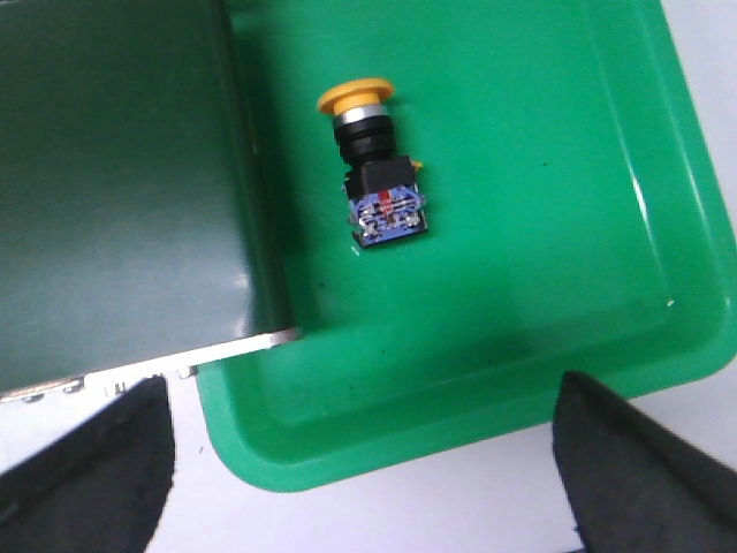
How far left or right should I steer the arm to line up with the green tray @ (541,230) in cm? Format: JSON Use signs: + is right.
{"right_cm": 8.8}
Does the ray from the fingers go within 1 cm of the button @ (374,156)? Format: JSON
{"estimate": false}
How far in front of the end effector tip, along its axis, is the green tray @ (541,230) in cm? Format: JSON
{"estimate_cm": 18.7}
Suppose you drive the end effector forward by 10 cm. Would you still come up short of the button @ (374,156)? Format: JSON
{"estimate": true}
